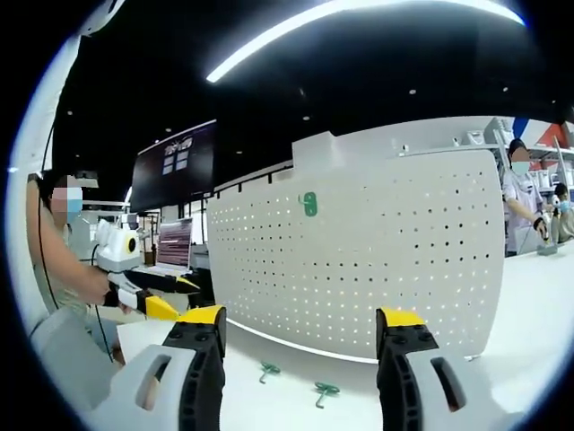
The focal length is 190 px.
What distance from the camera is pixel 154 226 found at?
3.07 m

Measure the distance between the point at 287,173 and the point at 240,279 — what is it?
3558 millimetres

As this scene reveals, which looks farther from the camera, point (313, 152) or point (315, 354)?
point (313, 152)

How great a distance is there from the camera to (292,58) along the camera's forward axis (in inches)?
60.68

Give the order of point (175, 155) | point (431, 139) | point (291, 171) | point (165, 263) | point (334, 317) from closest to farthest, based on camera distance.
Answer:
point (334, 317) < point (175, 155) < point (165, 263) < point (431, 139) < point (291, 171)

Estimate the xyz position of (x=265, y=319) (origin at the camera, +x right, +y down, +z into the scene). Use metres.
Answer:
(-0.079, 0.240, 0.416)

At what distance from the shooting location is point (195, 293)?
282 mm

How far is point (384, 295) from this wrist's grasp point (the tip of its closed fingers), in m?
0.21

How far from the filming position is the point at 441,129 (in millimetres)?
1923

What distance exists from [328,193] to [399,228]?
136mm

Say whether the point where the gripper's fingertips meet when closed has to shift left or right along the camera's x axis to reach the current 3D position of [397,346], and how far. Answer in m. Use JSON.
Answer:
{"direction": "right", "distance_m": 0.031}

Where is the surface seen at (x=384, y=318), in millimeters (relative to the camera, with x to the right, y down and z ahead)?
(49, 55, 88)

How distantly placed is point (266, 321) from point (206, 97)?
2.72 meters

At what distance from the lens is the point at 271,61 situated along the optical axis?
1563 millimetres

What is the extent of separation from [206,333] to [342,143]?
3195mm

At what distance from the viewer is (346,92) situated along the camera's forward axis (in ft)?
6.66

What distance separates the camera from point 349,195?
31.0 cm

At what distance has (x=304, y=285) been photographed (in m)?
0.36

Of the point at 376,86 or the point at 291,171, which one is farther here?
the point at 291,171

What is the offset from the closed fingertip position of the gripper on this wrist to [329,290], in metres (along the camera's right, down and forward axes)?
(0.048, 0.072, 0.200)

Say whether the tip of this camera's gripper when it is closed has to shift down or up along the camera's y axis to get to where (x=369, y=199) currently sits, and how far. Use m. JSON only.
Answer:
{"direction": "up", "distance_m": 0.089}

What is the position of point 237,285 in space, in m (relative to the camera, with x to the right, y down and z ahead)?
(-0.160, 0.171, 0.468)

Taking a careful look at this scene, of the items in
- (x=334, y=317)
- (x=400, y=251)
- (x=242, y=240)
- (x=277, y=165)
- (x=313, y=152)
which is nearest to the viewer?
(x=400, y=251)

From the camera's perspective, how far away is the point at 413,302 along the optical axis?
245mm

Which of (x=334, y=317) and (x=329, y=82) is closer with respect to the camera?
(x=334, y=317)

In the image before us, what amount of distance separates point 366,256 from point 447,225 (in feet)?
0.47

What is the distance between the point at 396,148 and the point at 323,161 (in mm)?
1211
